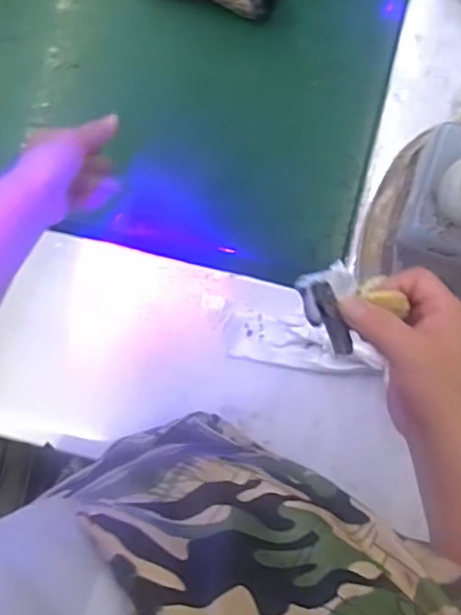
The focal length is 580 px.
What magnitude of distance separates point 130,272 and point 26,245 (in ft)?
0.588

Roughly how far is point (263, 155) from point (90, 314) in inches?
12.76

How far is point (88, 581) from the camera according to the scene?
22.0 centimetres

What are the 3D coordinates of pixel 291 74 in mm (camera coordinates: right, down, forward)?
(82, -309, 756)

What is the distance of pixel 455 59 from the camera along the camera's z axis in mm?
643

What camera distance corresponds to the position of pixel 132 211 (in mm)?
797

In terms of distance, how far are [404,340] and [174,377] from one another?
353 mm

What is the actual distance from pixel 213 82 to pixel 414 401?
0.546m

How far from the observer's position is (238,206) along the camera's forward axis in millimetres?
825

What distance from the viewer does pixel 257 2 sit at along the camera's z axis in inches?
27.03

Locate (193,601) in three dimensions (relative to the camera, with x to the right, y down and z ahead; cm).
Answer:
(-1.4, 11.2, 22.2)

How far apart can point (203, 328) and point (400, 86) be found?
1.181 feet

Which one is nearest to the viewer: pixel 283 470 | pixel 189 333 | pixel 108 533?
pixel 108 533

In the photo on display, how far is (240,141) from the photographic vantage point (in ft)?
2.600

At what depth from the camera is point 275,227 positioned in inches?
32.80

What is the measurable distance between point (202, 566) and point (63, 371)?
1.573 feet

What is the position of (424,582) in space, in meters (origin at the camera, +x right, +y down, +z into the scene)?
(0.108, 0.152, 0.313)

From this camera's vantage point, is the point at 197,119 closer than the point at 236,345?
No

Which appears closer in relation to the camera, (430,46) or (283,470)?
(283,470)

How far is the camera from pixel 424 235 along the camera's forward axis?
532 millimetres

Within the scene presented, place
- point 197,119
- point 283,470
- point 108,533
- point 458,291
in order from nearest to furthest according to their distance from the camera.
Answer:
point 108,533
point 283,470
point 458,291
point 197,119

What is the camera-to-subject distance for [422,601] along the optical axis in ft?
1.006
